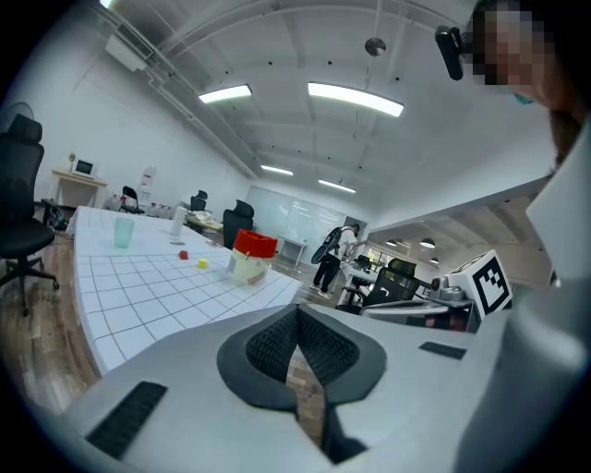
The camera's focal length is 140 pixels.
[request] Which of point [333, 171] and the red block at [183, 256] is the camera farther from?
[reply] Point [333, 171]
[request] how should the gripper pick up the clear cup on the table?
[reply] grip it gently around the sides and keep it level so it doesn't get crushed or tip over.
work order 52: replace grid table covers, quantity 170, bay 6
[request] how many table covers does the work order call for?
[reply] 170 table covers
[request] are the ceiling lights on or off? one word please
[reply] on
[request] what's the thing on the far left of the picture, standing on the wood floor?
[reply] it's a black office chair on wheels.
